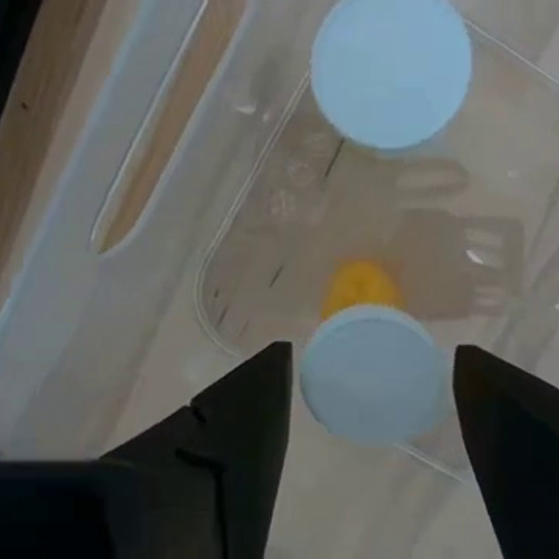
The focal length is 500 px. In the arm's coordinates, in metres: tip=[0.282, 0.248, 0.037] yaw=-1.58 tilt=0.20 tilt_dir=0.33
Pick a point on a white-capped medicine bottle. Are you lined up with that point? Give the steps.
White-capped medicine bottle: pixel (373, 373)
Spot straight below the gripper: (384, 372)
Error right in the image ~ -0.003 m
Error up in the image ~ 0.007 m
Image right, in the arm's axes = (cos(yaw), sin(yaw)) = (cos(-1.58), sin(-1.58)) = (-0.009, -1.000)
Image up, in the arm's axes = (-sin(yaw), cos(yaw)) = (1.000, -0.009)
Move = error right * image right + error up * image up = -0.003 * (-0.009, -1.000) + 0.007 * (1.000, -0.009) = (0.007, 0.003) m
Goal = tip + move = (0.282, 0.248) + (0.007, 0.003) = (0.289, 0.251) m
Length of the move = sqrt(0.007**2 + 0.003**2) = 0.008 m
Lined up (within 0.02 m)? 0.008 < 0.02, so yes
